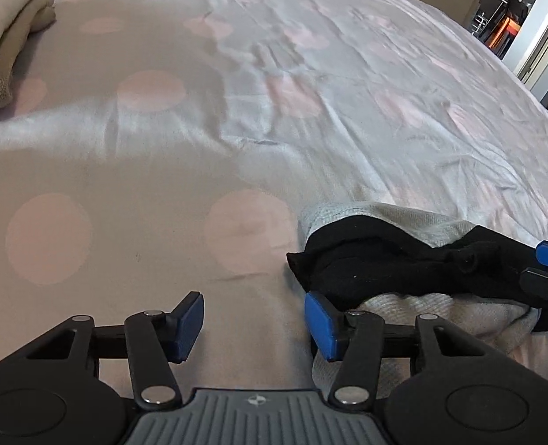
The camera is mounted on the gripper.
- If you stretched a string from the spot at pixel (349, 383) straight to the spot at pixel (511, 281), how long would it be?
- 7.2 in.
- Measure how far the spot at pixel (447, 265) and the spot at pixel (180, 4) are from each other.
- 20.2 in.
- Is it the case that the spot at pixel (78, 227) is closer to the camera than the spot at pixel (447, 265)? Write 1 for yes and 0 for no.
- 0
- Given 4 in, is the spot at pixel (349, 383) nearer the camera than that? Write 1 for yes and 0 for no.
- 1
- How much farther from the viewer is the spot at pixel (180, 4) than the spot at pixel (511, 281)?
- 9.7 in.
